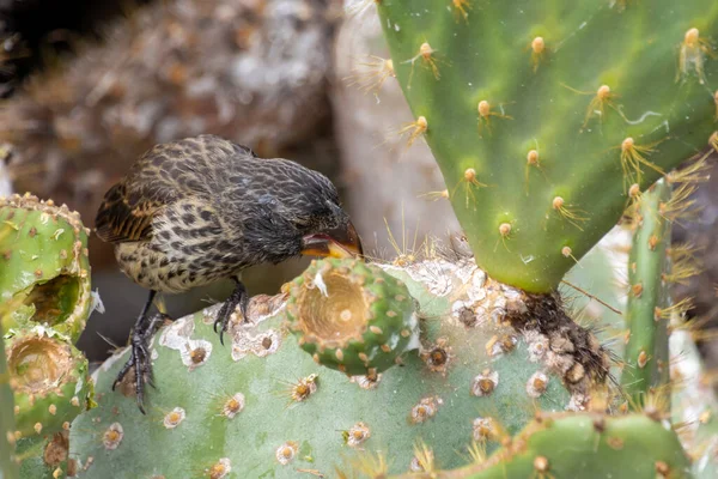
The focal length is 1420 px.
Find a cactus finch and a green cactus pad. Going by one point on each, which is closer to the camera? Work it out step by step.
Cactus finch: pixel (213, 224), depth: about 62.9 cm
Green cactus pad: pixel (647, 297), depth: about 55.9 cm
Depths: 55.9 < 62.9
Closer: green cactus pad
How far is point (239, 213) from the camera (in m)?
0.632
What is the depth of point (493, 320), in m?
0.483
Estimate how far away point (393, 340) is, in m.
0.443
